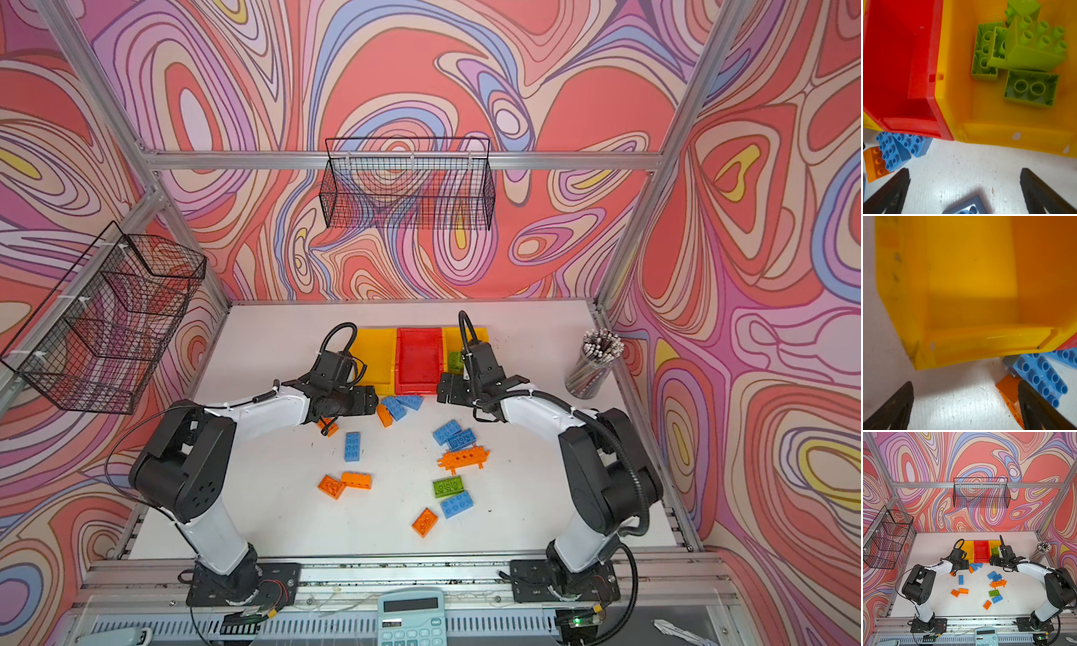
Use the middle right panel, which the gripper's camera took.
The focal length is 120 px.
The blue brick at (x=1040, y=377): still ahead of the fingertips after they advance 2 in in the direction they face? No.
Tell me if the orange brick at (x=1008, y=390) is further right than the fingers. Yes.
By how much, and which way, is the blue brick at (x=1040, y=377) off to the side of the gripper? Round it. The lateral shift required before the jaws line up with the blue brick at (x=1040, y=377) is 0.08 m to the right.
